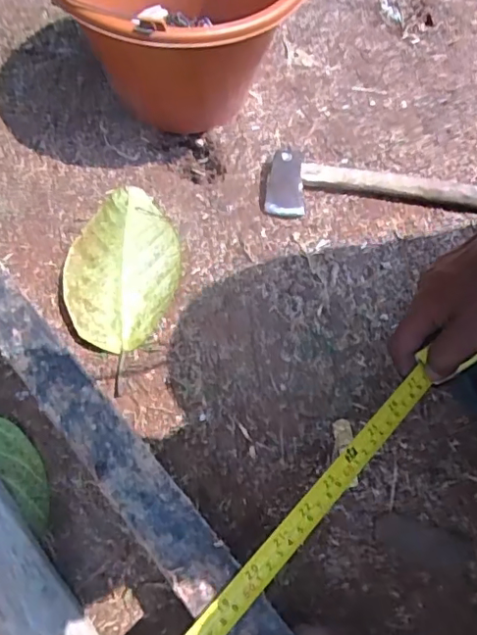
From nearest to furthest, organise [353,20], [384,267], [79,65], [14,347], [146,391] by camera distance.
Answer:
[14,347]
[146,391]
[384,267]
[79,65]
[353,20]

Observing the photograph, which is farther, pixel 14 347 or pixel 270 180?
pixel 270 180

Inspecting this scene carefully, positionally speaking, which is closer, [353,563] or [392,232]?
[353,563]

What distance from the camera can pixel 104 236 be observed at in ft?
1.732

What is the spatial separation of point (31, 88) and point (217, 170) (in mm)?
232

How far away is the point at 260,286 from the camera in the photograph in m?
0.521

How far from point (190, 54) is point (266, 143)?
165 mm

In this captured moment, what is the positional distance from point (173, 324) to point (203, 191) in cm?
15.4

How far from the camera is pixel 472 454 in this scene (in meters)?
0.455

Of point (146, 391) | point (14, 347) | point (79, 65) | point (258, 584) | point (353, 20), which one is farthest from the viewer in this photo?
point (353, 20)

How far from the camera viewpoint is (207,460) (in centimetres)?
45.5

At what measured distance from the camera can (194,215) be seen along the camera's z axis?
0.558 m

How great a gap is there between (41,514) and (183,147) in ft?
1.284

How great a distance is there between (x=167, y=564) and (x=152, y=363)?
176 millimetres

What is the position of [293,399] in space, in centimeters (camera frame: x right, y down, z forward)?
(4.8, 6.9, 47.7)

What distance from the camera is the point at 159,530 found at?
1.207ft

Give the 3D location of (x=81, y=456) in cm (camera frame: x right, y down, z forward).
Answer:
(-10.5, 9.2, 39.0)

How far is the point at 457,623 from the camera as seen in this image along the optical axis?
405mm

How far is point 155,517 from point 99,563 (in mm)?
91

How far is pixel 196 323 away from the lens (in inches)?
19.92

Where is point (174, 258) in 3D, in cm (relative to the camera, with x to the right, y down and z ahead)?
(-6.0, -5.7, 51.8)

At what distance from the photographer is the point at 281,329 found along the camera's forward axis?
1.643 feet

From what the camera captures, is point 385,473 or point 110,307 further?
point 110,307
